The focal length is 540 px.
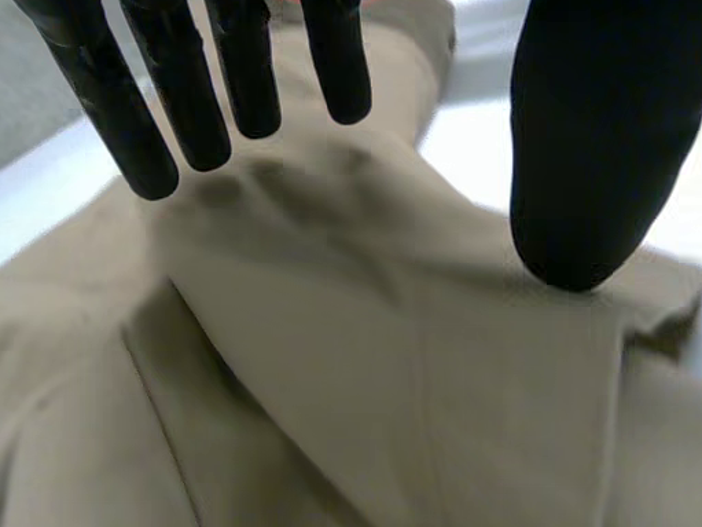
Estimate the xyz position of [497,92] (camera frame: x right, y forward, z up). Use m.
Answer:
(0.089, 0.327, 0.103)

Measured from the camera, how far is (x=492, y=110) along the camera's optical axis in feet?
1.027

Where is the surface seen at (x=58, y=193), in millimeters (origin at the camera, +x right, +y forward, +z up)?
(-269, 480, 64)

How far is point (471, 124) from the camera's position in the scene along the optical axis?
308 mm

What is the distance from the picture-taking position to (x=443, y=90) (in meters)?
0.352

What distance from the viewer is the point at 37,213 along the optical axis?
450 millimetres

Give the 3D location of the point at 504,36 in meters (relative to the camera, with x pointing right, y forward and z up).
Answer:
(0.112, 0.392, 0.166)

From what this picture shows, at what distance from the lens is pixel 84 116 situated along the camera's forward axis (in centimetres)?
77.1

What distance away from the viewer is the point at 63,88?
2.477ft

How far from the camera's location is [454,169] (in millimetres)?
278

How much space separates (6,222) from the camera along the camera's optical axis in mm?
467

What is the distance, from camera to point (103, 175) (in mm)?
468
